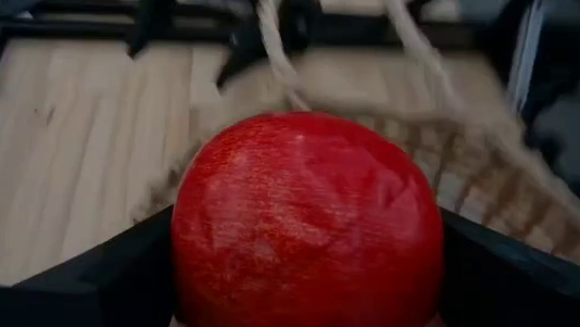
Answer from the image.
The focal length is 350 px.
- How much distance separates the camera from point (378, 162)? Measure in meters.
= 0.087
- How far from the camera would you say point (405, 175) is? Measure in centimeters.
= 9.0
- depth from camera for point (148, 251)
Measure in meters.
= 0.073
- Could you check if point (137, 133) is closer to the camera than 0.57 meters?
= yes
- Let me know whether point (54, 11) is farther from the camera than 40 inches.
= no
